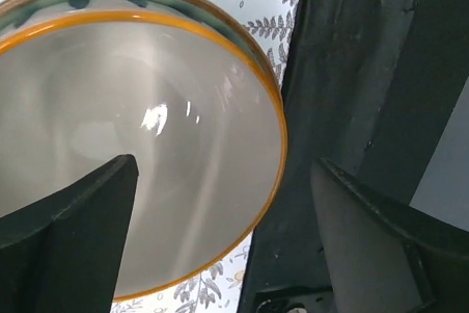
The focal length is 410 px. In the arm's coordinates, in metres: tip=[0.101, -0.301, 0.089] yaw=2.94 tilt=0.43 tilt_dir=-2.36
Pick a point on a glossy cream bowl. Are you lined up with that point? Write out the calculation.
Glossy cream bowl: pixel (79, 90)
Spot straight below the gripper: (222, 164)
Gap right in the picture ≈ -0.049 m
Gap up in the picture ≈ 0.020 m
Picture right, in the arm's axes = (cos(yaw), sin(yaw)) = (cos(2.94), sin(2.94)) = (-0.980, 0.200)
Picture up, in the arm's axes = (-sin(yaw), cos(yaw)) = (-0.200, -0.980)
Move = gap right * picture right + gap up * picture up = -0.049 * (-0.980, 0.200) + 0.020 * (-0.200, -0.980) = (0.044, -0.029) m
New position = tip + move = (0.101, -0.301) + (0.044, -0.029) = (0.145, -0.330) m
Length of the move = sqrt(0.044^2 + (-0.029)^2) = 0.053 m
Lined up (within 0.02 m)? 0.053 >= 0.02, so no
